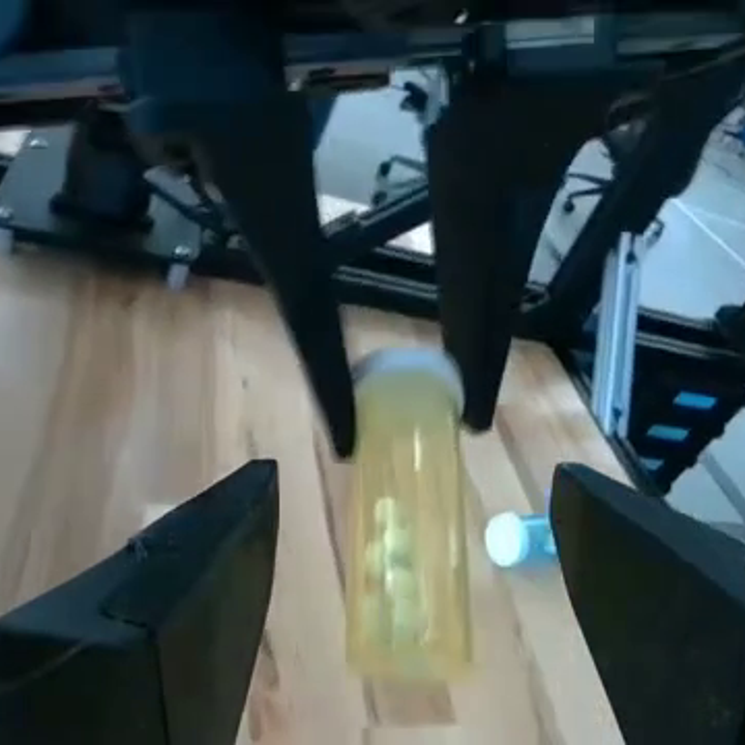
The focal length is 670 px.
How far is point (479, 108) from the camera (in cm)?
12.8
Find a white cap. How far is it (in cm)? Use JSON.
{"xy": [508, 537], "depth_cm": 34.9}
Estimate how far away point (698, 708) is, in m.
0.070
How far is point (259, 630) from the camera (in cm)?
9.4
